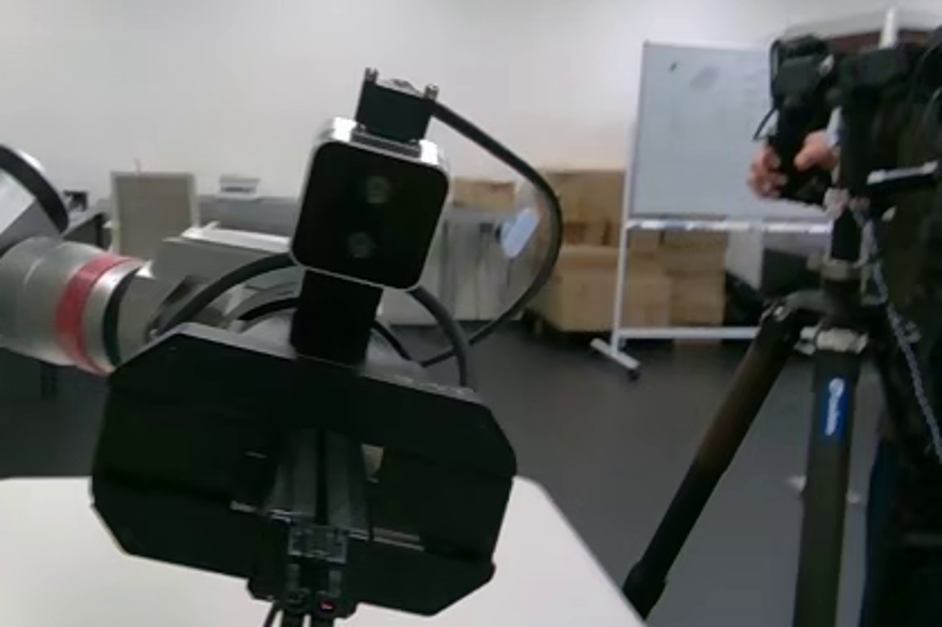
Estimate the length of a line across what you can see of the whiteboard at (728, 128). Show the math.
True span ~ 92.6 cm
Edges: (726, 216), (730, 47)
Apparent span = sqrt((730 - 726)**2 + (216 - 47)**2) = 169 px
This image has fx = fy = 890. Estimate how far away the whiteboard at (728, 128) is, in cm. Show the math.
Distance from the camera = focal length * true span / apparent span = 890 * 92.6 / 169 = 487.7 cm
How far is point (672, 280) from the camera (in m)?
5.33
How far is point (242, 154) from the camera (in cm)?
533.5
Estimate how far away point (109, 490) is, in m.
0.24
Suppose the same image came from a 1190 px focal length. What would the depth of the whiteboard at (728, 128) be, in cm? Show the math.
Distance from the camera = focal length * true span / apparent span = 1190 * 92.6 / 169 = 652.0 cm
